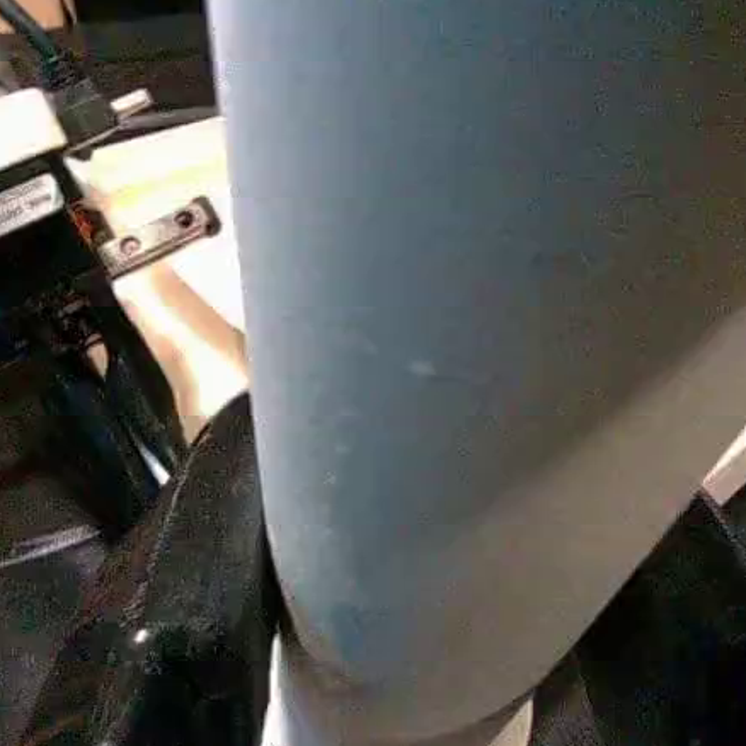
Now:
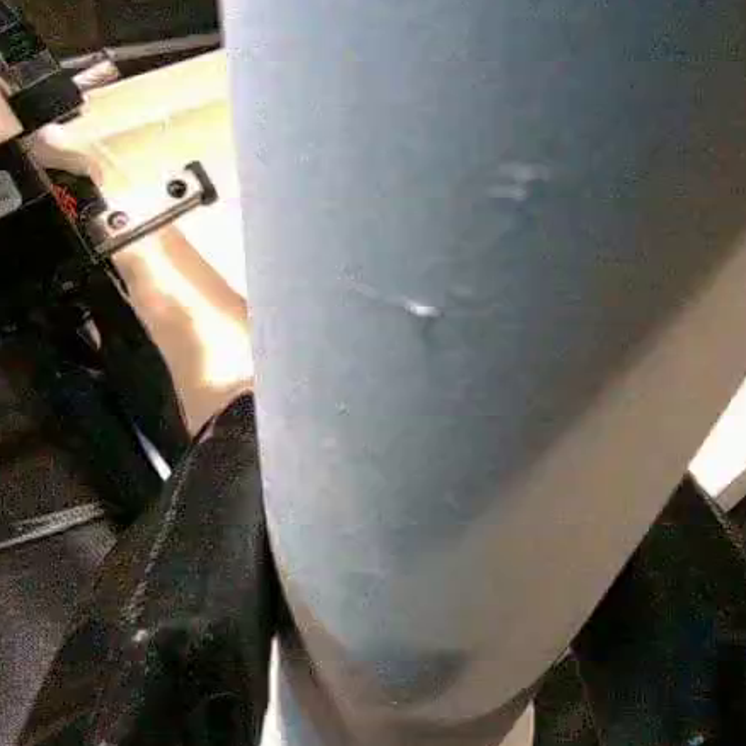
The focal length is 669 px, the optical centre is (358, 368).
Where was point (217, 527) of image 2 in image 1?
on the gripper
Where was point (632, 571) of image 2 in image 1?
on the gripper
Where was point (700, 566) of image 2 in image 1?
on the gripper
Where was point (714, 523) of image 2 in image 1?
on the gripper
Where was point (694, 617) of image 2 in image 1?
on the gripper
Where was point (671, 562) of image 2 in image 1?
on the gripper
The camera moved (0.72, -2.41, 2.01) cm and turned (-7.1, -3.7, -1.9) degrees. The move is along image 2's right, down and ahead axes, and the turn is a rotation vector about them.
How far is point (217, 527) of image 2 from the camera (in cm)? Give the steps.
In image 1: it moves with the camera, so can't triangulate
Estimated depth ~ 7.3 cm
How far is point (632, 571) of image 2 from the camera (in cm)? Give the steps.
In image 1: it moves with the camera, so can't triangulate
Estimated depth ~ 7.5 cm
